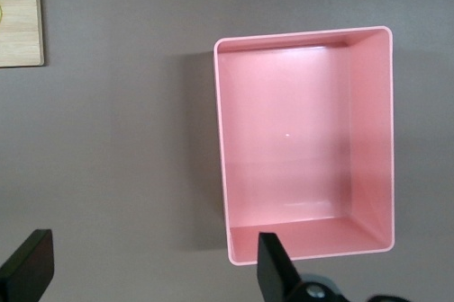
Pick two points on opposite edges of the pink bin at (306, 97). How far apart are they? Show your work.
Actual span ≈ 25.1 cm
Edge pixels: (221, 151), (392, 140)
Apparent span = √((392 − 221)² + (151 − 140)²) = 171 px
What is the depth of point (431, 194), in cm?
59.7
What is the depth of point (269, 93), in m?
0.572
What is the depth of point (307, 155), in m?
0.584
